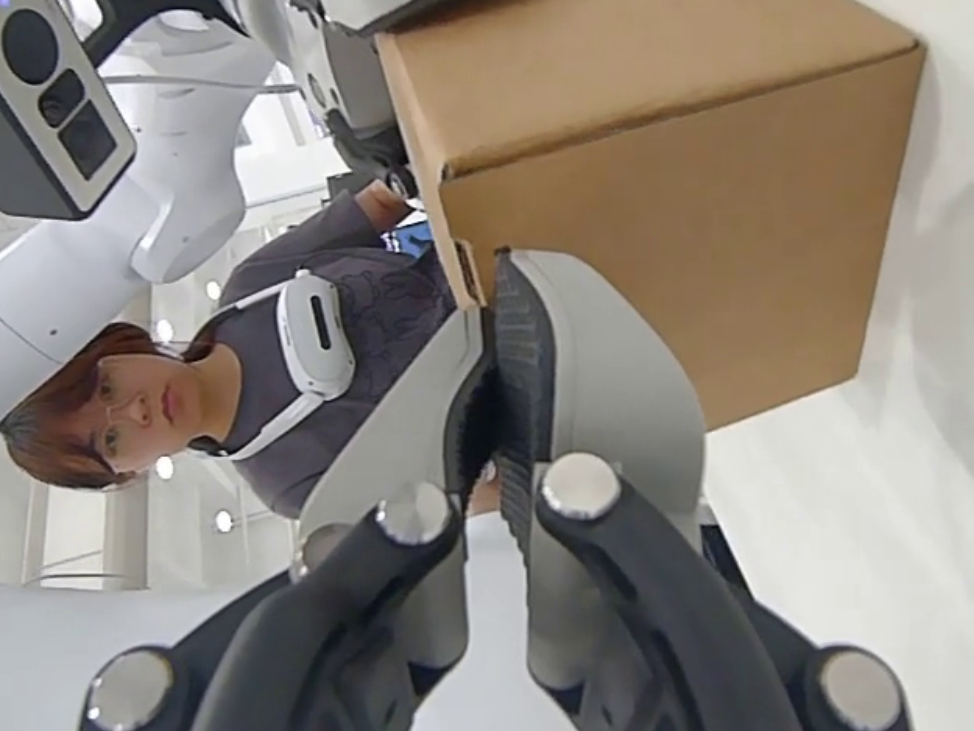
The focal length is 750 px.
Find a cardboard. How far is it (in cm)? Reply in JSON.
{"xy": [675, 109], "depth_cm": 11.2}
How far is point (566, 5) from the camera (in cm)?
14.2
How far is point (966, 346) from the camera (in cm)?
12.3
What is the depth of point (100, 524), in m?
4.61
